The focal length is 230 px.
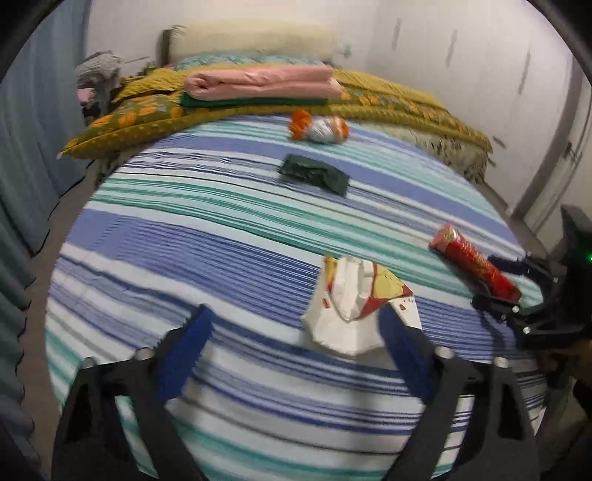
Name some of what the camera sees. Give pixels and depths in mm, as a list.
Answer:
- striped bedsheet (222, 237): 182 mm

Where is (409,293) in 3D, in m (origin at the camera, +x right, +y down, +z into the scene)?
(0.078, 0.031, 0.140)

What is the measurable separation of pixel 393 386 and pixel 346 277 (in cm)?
8.5

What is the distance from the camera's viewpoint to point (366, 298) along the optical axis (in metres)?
0.145

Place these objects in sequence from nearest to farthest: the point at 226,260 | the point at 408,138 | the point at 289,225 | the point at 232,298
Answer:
the point at 232,298 → the point at 226,260 → the point at 289,225 → the point at 408,138

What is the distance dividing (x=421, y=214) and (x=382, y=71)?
9.514ft

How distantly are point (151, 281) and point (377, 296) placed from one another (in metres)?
0.164

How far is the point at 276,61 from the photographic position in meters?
1.438

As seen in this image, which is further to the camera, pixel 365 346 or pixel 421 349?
pixel 365 346

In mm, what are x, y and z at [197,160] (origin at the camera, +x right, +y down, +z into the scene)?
(-130, -115, 266)

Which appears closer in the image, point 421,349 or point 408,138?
point 421,349

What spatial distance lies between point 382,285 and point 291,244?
0.266 ft

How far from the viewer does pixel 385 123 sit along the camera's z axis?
1.883 feet

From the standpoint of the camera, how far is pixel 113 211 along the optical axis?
0.618 ft

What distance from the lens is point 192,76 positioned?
0.295 m

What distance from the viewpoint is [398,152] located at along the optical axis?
0.378 metres

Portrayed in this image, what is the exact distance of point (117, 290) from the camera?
13.5cm

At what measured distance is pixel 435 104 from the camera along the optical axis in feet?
3.439
